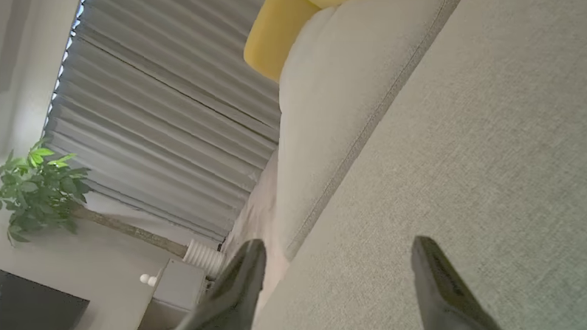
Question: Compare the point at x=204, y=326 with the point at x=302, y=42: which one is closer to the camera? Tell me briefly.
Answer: The point at x=204, y=326 is nearer the lens.

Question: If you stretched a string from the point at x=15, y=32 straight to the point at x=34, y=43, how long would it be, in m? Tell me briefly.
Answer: My estimate is 0.24 m.

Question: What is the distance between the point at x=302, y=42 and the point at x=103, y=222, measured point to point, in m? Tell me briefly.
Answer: Approximately 2.50 m.

